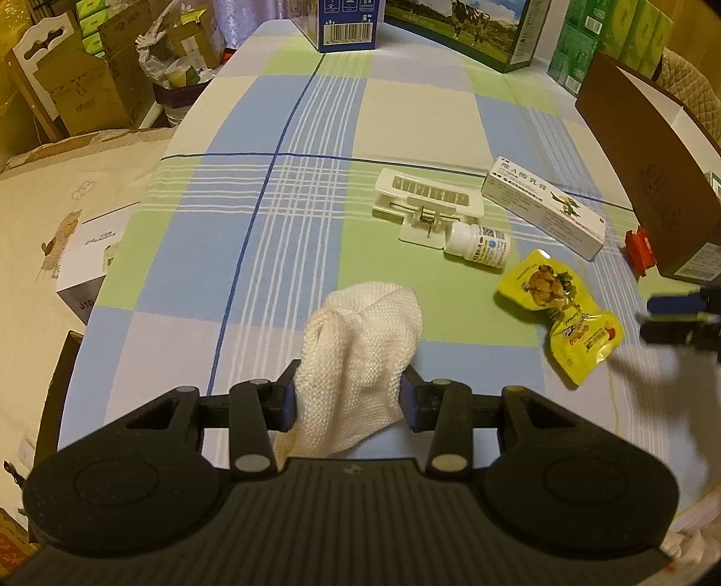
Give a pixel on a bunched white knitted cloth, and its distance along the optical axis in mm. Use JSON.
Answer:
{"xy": [360, 355], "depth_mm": 136}

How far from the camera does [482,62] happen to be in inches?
17.58

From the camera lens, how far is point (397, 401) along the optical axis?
0.142m

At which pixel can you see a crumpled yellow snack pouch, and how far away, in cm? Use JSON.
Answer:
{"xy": [561, 313], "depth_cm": 21.0}

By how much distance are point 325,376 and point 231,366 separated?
105 millimetres

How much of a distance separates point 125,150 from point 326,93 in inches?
27.45

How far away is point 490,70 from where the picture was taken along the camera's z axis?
0.437m

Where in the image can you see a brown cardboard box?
(649, 180)

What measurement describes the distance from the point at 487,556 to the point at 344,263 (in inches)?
8.50

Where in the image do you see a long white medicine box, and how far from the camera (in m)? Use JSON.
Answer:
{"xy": [543, 208], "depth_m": 0.256}

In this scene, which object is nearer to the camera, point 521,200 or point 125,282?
point 125,282

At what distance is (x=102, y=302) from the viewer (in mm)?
213

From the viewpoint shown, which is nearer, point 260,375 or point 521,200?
point 260,375

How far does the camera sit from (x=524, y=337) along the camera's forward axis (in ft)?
0.717

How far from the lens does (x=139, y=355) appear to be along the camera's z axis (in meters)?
0.196

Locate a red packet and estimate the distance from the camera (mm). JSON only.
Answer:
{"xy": [638, 245], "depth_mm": 243}

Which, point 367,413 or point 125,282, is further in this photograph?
point 125,282

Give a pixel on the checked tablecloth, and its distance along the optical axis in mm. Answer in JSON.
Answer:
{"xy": [225, 252], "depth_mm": 241}

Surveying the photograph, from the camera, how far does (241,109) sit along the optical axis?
33.6 centimetres

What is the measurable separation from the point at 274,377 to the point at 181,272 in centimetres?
11.0

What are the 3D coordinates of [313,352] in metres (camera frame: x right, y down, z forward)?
(-0.015, 0.024, 0.122)

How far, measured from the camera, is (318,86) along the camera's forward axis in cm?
36.5

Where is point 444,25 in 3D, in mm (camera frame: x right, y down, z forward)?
(159, -456, 438)
